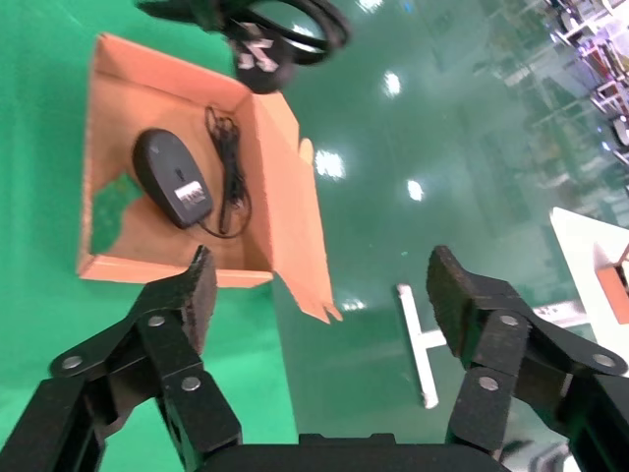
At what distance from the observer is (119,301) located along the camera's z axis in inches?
15.09

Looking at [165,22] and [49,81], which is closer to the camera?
[49,81]

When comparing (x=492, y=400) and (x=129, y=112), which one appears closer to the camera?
(x=492, y=400)

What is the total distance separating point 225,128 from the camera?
542 mm

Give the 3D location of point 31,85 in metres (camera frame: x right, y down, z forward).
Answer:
(-0.281, -0.150, 0.412)

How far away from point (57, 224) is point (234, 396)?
233mm

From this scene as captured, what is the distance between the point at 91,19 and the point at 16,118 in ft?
0.608

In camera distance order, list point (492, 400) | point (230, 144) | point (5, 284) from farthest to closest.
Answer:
point (230, 144), point (5, 284), point (492, 400)

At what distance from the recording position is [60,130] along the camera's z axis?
411mm

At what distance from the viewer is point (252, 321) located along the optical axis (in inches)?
18.38

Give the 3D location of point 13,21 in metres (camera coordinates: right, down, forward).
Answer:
(-0.315, -0.225, 0.432)

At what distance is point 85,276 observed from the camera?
1.179 ft

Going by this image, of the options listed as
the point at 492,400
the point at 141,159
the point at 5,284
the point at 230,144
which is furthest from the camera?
the point at 230,144

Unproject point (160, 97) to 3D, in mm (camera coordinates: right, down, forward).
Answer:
(-183, -164, 502)

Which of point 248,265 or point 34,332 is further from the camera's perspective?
point 248,265

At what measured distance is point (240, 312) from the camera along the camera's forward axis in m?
0.461

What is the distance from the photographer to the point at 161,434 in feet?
1.202

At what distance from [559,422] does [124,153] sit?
448 mm

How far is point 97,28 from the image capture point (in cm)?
49.6

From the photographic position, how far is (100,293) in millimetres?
375

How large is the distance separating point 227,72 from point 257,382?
423mm

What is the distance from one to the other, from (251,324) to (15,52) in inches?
14.53

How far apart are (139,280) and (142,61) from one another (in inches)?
9.47
